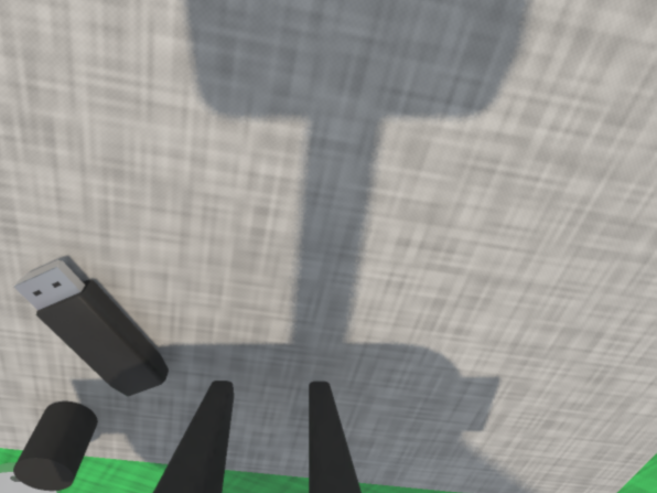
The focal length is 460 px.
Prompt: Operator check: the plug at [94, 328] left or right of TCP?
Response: Left.

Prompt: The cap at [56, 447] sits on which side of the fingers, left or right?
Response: Left.

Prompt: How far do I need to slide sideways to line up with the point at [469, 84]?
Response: Right: 4 centimeters.

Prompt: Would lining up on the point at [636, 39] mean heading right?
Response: Yes.

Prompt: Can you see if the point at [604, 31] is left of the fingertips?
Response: No.

